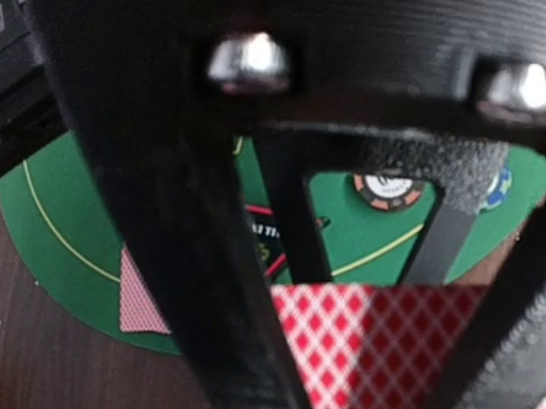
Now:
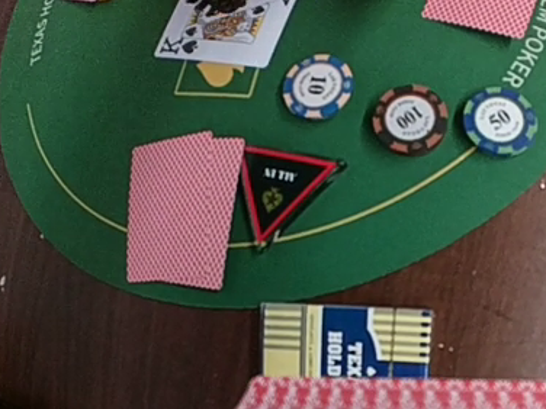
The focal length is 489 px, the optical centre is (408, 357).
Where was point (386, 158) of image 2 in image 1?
[368, 215]
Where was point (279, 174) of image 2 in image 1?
[266, 230]
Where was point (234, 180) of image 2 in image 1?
hidden
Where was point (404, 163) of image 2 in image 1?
[384, 219]
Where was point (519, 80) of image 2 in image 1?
hidden
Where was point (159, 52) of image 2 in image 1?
hidden
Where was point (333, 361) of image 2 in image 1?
hidden
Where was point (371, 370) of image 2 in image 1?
out of view
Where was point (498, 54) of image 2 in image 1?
hidden
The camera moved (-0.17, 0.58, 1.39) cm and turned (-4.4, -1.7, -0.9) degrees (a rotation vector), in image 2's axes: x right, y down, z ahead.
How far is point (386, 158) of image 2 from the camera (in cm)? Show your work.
Match in image 1: (368, 215)
Lens distortion: too large to triangulate
Depth by eye ≈ 25.5 cm
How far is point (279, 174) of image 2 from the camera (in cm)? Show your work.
Match in image 1: (266, 230)
Lens distortion: too large to triangulate
Depth by eye ≈ 24.8 cm
